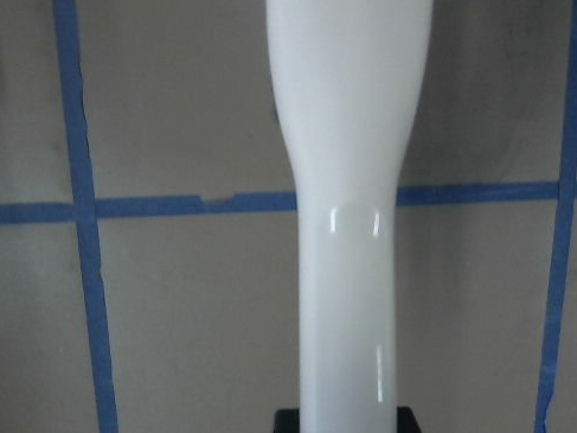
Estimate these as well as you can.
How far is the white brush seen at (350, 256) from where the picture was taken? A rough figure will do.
13 centimeters from the camera.

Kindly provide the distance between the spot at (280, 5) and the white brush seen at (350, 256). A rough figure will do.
Looks like 6 centimeters.

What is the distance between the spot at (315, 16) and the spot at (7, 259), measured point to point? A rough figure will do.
That's roughly 21 centimeters.

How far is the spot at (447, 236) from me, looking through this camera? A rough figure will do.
The camera is 29 centimeters from the spot at (447, 236).

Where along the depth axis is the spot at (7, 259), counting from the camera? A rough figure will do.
I'd estimate 27 centimeters.

